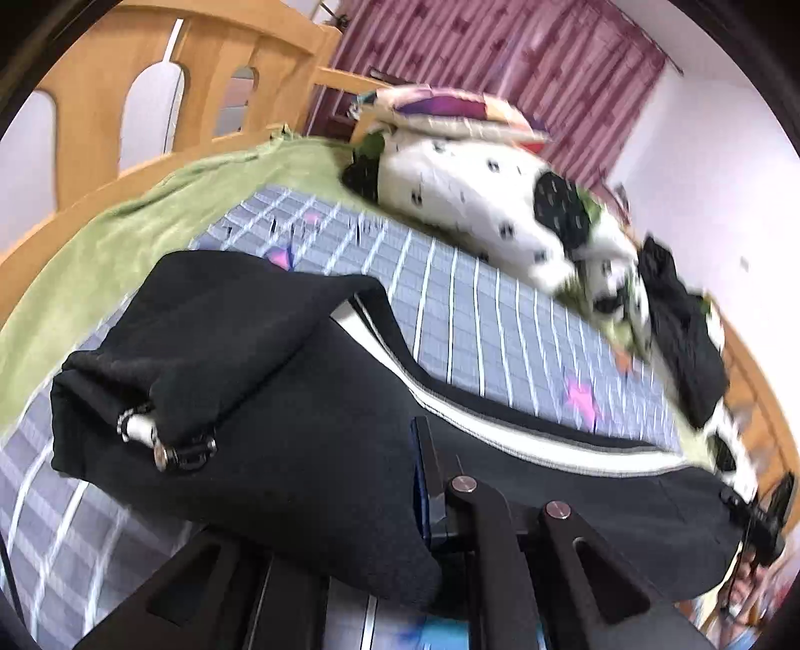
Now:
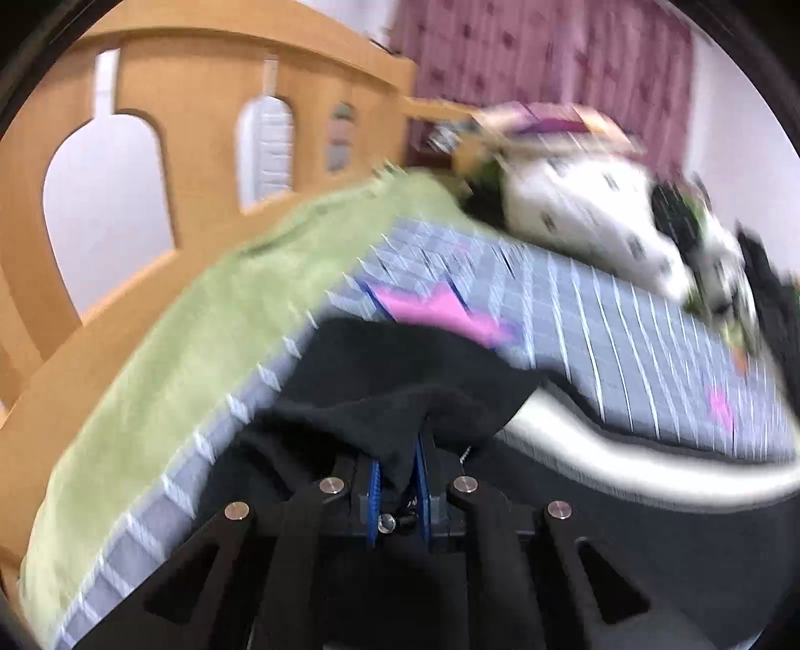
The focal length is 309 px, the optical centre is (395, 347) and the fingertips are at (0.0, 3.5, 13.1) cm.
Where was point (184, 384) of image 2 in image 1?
[44, 338]
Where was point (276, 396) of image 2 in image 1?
[100, 344]
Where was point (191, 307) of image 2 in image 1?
[59, 268]
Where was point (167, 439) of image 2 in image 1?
[25, 386]
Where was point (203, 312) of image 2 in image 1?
[68, 272]
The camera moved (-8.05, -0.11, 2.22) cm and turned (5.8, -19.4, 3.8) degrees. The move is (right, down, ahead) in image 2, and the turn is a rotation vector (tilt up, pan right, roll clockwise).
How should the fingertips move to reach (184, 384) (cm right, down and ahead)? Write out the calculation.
In image 1: (44, 338)
Lens distortion: too large to triangulate
Depth by eye ≈ 19.9 cm
Right of the camera ≈ -16.5 cm
Down from the camera ≈ 2.9 cm
From the fingertips = (right, down, depth) - fingertips = (-16.5, 2.9, 19.9) - (0.0, 3.5, 13.1) = (-16.5, -0.6, 6.8) cm
If I closed now, would that point be between the fingertips? no
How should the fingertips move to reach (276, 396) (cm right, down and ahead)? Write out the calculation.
In image 1: (100, 344)
Lens distortion: too large to triangulate
Depth by eye ≈ 19.4 cm
Right of the camera ≈ -7.9 cm
Down from the camera ≈ 3.3 cm
From the fingertips = (right, down, depth) - fingertips = (-7.9, 3.3, 19.4) - (0.0, 3.5, 13.1) = (-7.9, -0.2, 6.3) cm
If I closed now, would that point be between the fingertips? no
